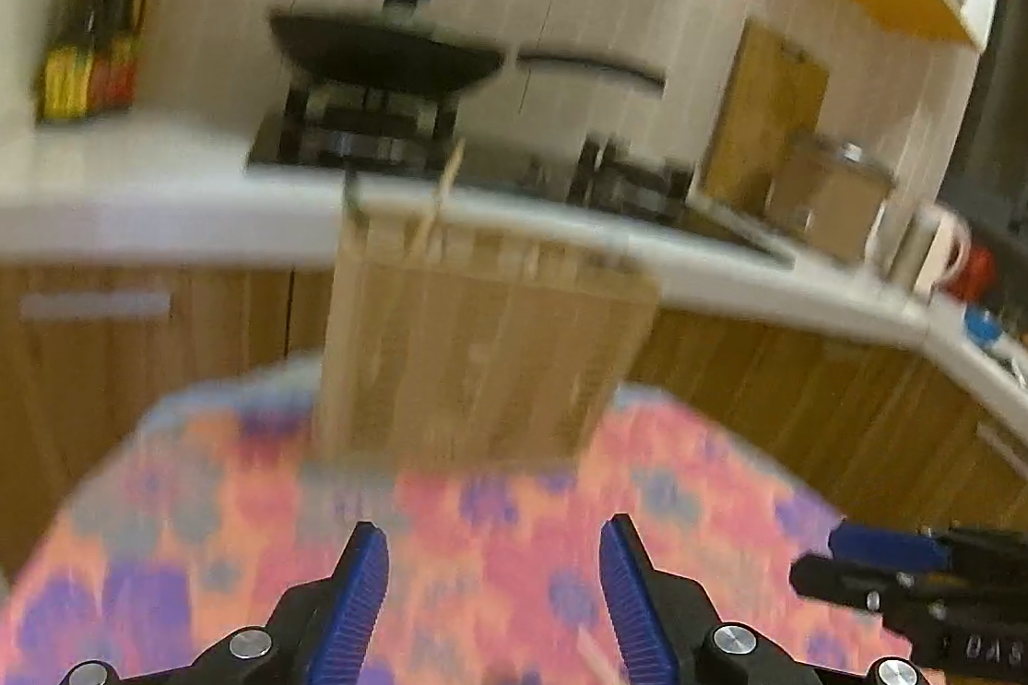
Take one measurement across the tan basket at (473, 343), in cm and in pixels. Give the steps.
Actual size ≈ 14.8 cm
Edge pixels: (472, 466), (504, 229)
Size in the image = √((504 − 472)² + (466 − 229)²) = 239 px
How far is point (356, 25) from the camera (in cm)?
48.1
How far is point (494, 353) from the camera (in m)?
0.31
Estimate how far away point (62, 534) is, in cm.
22.4
